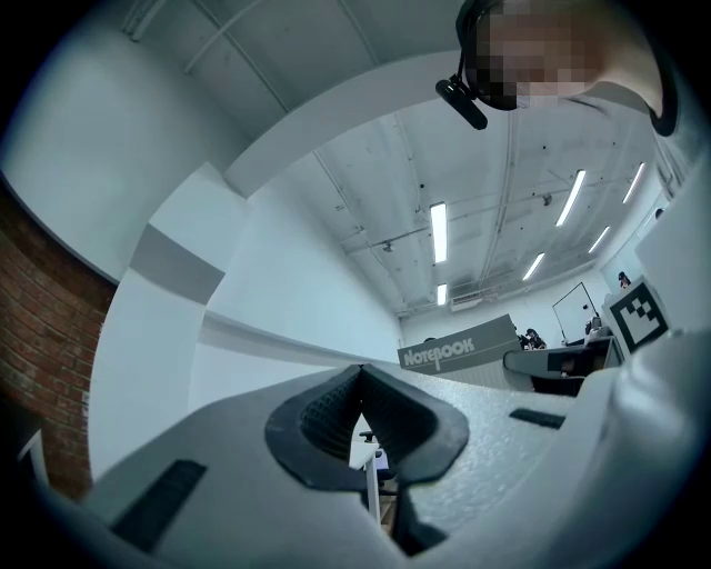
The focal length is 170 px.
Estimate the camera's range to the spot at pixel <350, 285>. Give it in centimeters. 258.2
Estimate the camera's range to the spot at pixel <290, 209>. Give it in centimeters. 162.7
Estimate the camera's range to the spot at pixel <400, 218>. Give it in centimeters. 249.2
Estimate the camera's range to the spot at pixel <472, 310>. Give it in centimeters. 488.5
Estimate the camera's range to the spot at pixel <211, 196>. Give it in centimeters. 64.8
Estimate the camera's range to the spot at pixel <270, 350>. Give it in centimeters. 114.2
